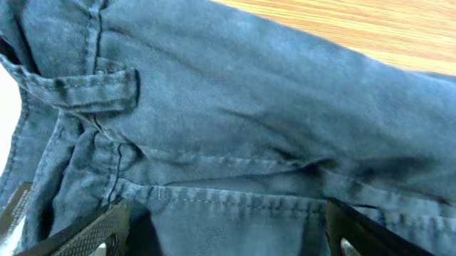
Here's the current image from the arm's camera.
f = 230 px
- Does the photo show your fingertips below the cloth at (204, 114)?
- Yes.
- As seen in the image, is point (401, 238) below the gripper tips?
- Yes.
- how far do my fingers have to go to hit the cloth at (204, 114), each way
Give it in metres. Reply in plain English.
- 0.010 m to the left, 0.030 m up and 0.031 m forward in the hand's frame.
